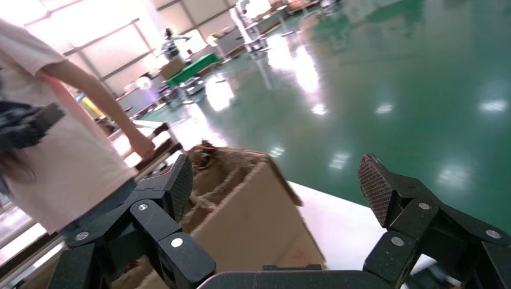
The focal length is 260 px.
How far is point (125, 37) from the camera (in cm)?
631.6
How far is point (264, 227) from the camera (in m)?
0.38
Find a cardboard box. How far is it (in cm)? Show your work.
Location: (175, 66)
Edges: (162, 75), (182, 61)
Apparent size = sqrt((182 - 162)**2 + (75 - 61)**2) = 24 px
Actual size ~ 54.5 cm
Depth = focal length * actual size / apparent size = 260 * 54.5 / 24 = 590.4 cm
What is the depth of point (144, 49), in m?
6.57
